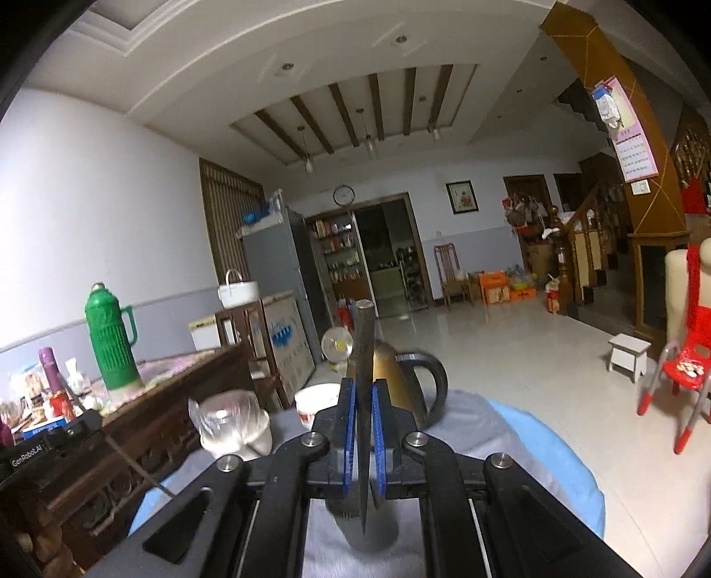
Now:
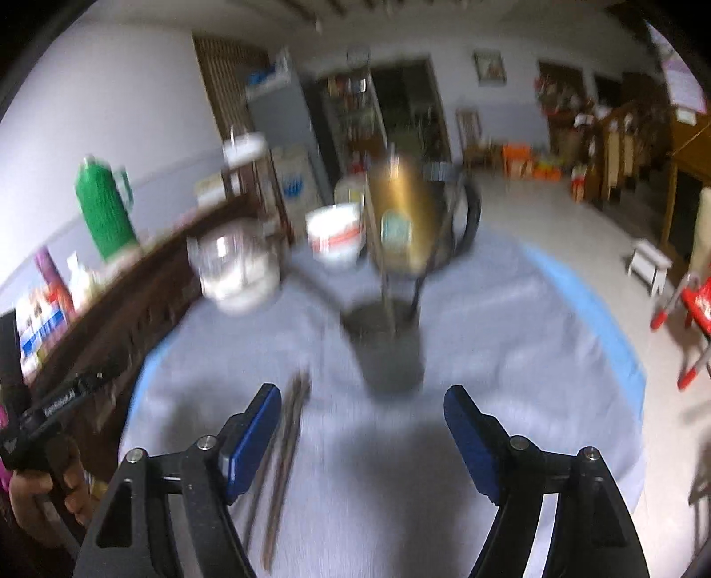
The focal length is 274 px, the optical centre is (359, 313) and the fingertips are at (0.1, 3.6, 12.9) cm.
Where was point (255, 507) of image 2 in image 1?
out of view
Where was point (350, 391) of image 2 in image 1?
[337, 547]
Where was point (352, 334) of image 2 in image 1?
[336, 514]
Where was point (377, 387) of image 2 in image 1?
[358, 548]
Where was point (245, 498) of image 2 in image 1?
out of view
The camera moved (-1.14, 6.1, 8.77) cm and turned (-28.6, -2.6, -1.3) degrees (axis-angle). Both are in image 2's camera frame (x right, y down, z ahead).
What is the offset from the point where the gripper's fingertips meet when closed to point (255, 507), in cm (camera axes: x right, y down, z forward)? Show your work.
Same point in image 1: out of view, so can't triangulate
Depth ≈ 22.4 cm
Right of the camera ≈ -11.2 cm
Down from the camera ≈ 20.8 cm
Offset = (right, down, depth) − fingertips = (-11.2, 20.8, 22.4) − (0.1, 3.6, 12.9) = (-11.3, 17.2, 9.5) cm
Would closing now pinch that exact spot? no
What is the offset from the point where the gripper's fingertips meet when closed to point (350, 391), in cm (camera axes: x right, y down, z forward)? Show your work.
Same point in image 1: (337, 547)
Lens distortion: too large to triangulate
Depth ≈ 32.8 cm
Right of the camera ≈ -1.1 cm
Down from the camera ≈ 9.5 cm
Offset = (right, down, depth) − fingertips = (-1.1, 9.5, 32.8) − (0.1, 3.6, 12.9) = (-1.2, 5.9, 19.9) cm
Would closing now pinch that exact spot? no
